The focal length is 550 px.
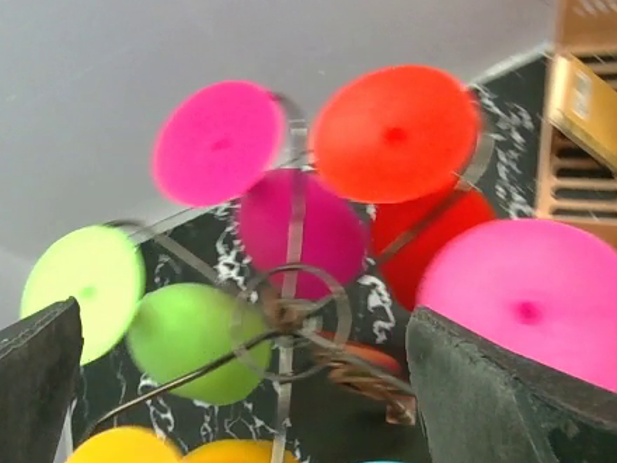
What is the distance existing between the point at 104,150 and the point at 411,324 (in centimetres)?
55.0

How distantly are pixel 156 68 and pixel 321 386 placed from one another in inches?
14.29

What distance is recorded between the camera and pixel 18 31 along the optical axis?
18.70 inches

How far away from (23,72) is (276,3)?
0.256 meters

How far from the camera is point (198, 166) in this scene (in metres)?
0.287

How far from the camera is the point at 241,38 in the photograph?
1.834 feet

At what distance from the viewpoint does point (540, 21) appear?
0.653m

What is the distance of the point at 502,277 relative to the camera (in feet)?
0.712

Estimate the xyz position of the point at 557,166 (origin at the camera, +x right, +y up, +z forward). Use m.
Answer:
(0.250, 0.066, 0.586)

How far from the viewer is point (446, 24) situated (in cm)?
62.3

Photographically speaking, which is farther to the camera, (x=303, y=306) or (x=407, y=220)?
(x=407, y=220)

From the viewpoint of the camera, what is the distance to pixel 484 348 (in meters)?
0.110

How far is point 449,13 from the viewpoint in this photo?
61.2 centimetres

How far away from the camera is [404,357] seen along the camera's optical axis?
21.53 inches

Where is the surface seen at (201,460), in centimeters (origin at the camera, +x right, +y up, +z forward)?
(-6.1, -13.0, 30.3)

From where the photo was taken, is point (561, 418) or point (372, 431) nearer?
point (561, 418)

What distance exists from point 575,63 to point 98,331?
495 mm

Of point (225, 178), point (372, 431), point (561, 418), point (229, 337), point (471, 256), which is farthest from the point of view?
point (372, 431)

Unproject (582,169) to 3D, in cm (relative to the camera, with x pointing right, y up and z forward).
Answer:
(27.1, 6.2, 57.8)

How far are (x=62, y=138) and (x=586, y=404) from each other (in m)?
0.604

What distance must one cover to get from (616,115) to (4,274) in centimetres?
71.8

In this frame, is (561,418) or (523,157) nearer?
(561,418)

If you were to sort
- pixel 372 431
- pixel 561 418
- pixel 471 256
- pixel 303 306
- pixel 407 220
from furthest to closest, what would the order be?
pixel 372 431, pixel 407 220, pixel 303 306, pixel 471 256, pixel 561 418
